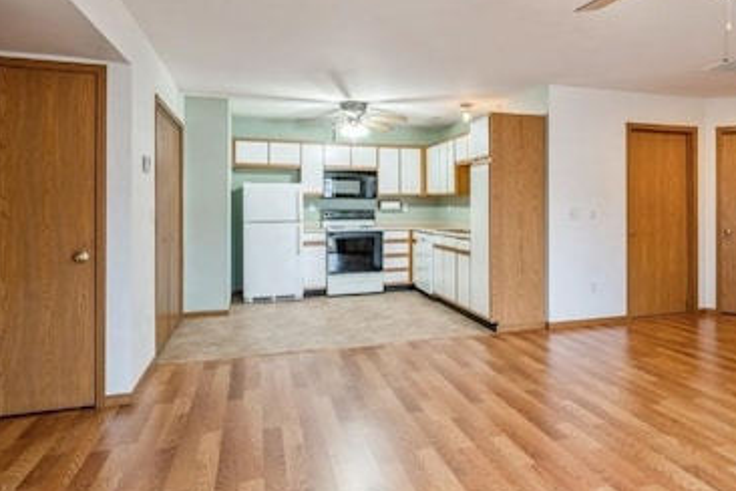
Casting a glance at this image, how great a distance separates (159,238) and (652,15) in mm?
4045

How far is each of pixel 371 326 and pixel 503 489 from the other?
2960 millimetres

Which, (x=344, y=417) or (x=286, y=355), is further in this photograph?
(x=286, y=355)

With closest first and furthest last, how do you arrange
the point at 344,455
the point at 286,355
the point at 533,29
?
the point at 344,455 → the point at 533,29 → the point at 286,355

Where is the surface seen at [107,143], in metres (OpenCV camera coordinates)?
(-1.51, -0.63, 3.25)

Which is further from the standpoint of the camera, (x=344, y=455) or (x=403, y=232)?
(x=403, y=232)

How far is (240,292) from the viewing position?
6.93 metres

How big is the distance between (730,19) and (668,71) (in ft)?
4.25

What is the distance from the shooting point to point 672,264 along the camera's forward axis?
16.9 ft

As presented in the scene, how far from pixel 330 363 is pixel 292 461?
1.48 m

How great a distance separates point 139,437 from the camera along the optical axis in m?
2.99

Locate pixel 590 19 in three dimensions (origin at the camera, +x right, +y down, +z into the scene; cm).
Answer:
(137, -140, 282)

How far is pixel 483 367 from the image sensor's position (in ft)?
12.4

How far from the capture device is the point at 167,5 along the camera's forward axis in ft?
9.83

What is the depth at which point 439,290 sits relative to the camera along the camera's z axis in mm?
6178

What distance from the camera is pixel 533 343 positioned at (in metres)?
4.38

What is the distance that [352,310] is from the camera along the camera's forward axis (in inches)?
230

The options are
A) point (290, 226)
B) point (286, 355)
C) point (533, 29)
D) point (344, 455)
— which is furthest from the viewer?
point (290, 226)

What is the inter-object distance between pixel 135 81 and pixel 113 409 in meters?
1.99

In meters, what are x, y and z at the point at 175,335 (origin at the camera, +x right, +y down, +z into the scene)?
(-1.68, 0.77, 5.07)

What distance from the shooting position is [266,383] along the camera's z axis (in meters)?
3.69

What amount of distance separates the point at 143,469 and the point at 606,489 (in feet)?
6.78

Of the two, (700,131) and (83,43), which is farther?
(700,131)
